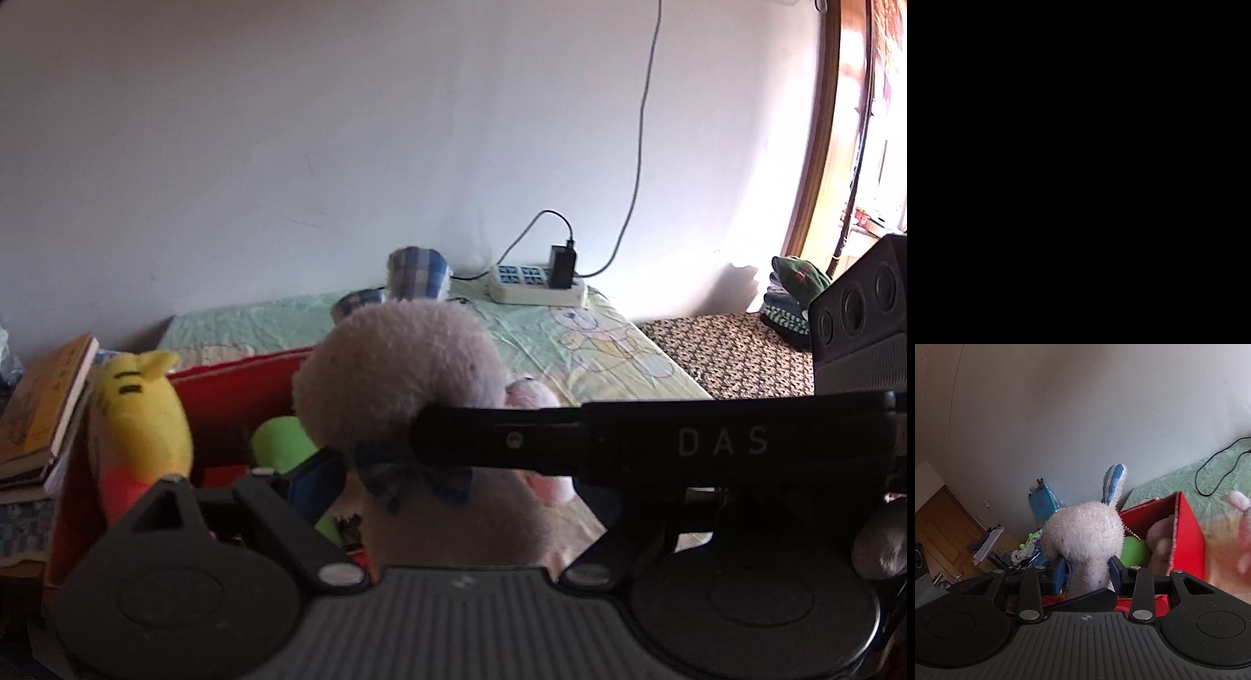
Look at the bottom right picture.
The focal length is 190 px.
Operator: Tell me the distance from the viewpoint to the beige plush at (1160, 540). [cm]
Robot: 23.8 cm.
Operator: How far is the green sheet at (1242, 473) from where the picture was taken? [cm]
Robot: 34.6 cm.
Operator: Checking: how far is the surface at (1106, 513) from my camera right now? [cm]
Robot: 14.8 cm.
Operator: Estimate depth: the surface at (1101, 436). [cm]
Robot: 69.3 cm.
Operator: What's nearer the camera in this picture, the surface at (1109, 565) or the green toy at (1134, 551)?
Robot: The surface at (1109, 565).
